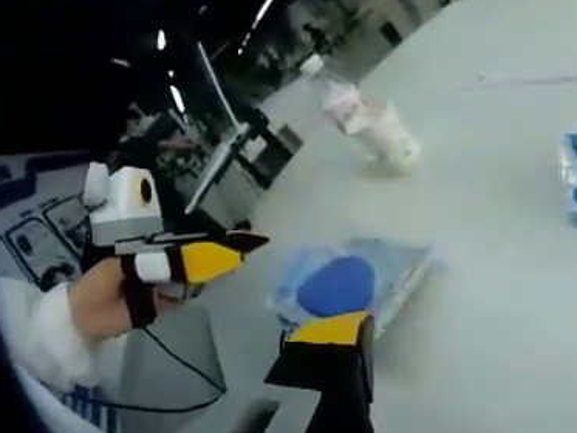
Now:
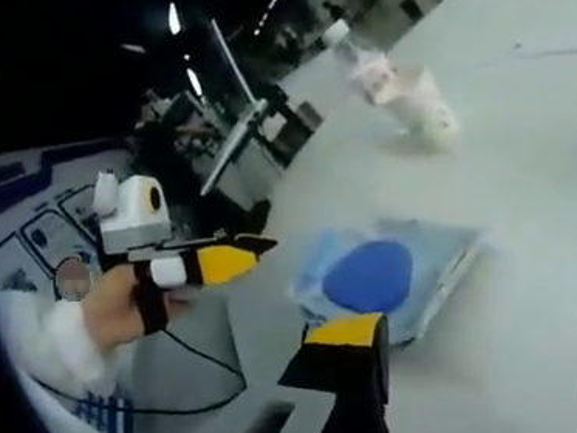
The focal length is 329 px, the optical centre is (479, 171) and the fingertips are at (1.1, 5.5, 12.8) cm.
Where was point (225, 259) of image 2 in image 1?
[210, 256]
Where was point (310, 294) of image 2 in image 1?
[286, 304]
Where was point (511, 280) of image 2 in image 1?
[460, 293]
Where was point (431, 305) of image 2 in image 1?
[384, 313]
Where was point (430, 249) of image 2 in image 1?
[390, 265]
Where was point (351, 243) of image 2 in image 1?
[323, 259]
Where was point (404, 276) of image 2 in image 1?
[367, 288]
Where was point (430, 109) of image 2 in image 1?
[394, 139]
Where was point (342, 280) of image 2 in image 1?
[314, 292]
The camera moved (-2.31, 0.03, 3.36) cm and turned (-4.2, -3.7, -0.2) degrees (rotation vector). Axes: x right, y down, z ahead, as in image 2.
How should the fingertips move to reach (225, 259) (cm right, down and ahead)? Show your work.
Match in image 1: (210, 256)
Lens distortion: too large to triangulate
Depth by eye ≈ 17.9 cm
Right of the camera ≈ -18.5 cm
Down from the camera ≈ 6.4 cm
Offset = (right, down, depth) - fingertips = (-18.5, 6.4, 17.9) - (1.1, 5.5, 12.8) = (-19.6, 0.9, 5.1) cm
Between the fingers? no
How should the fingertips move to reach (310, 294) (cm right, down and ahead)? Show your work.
Match in image 1: (286, 304)
Lens distortion: too large to triangulate
Depth by eye ≈ 27.4 cm
Right of the camera ≈ -16.5 cm
Down from the camera ≈ 12.1 cm
Offset = (right, down, depth) - fingertips = (-16.5, 12.1, 27.4) - (1.1, 5.5, 12.8) = (-17.6, 6.6, 14.6) cm
Between the fingers? no
